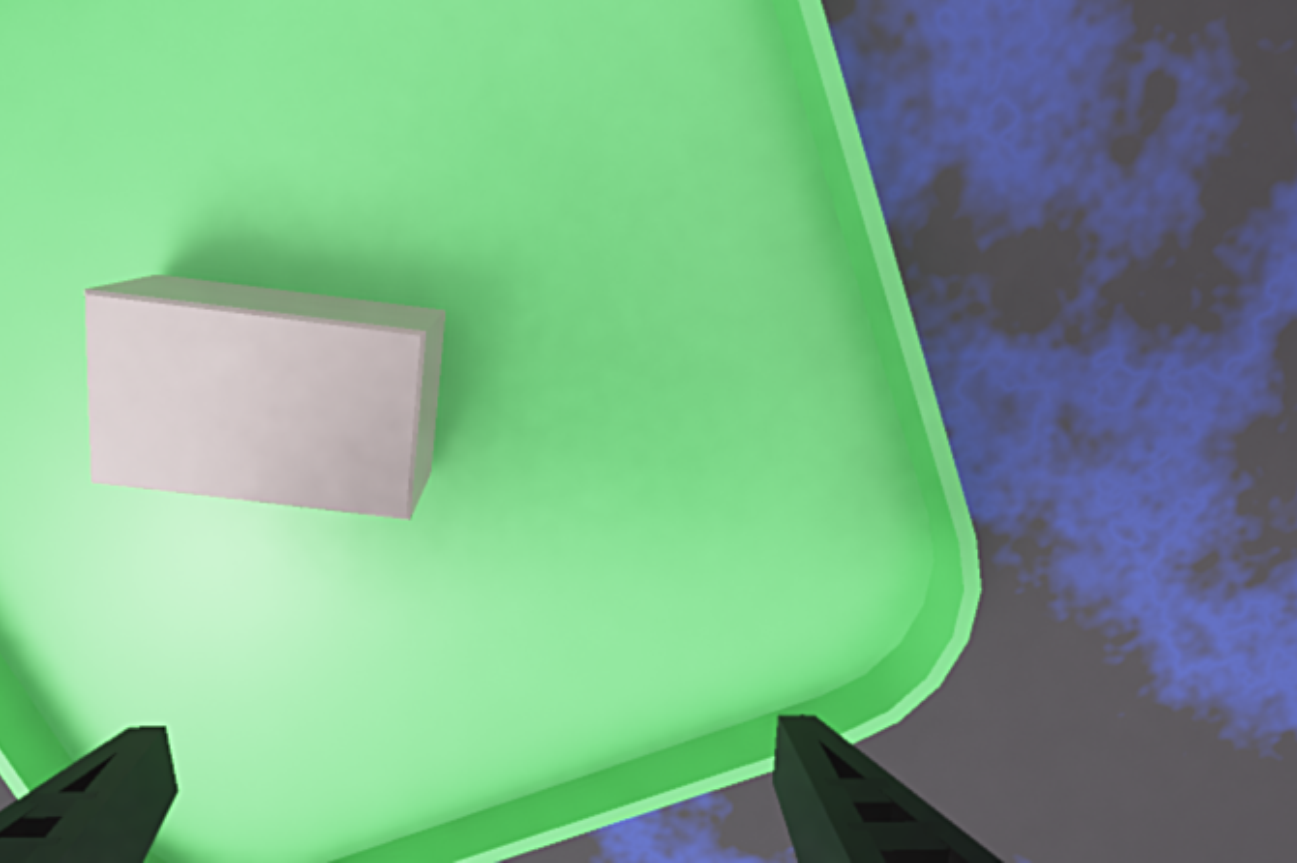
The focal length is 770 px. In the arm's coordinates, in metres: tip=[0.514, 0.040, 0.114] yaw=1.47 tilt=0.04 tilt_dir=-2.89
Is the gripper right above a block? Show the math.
Block: pixel (262, 393)
Spot straight below the gripper: (496, 605)
Error right in the picture ~ -0.029 m
Error up in the picture ~ 0.043 m
Picture right, in the arm's axes = (cos(yaw), sin(yaw)) = (cos(1.47), sin(1.47)) = (0.101, 0.995)
Picture up, in the arm's axes = (-sin(yaw), cos(yaw)) = (-0.995, 0.101)
Move = error right * picture right + error up * picture up = -0.029 * (0.101, 0.995) + 0.043 * (-0.995, 0.101) = (-0.046, -0.025) m
Goal = tip + move = (0.514, 0.040) + (-0.046, -0.025) = (0.468, 0.015) m
Length of the move = sqrt((-0.046)**2 + (-0.025)**2) = 0.052 m
Lined up (within 0.02 m)? 0.052 >= 0.02, so no
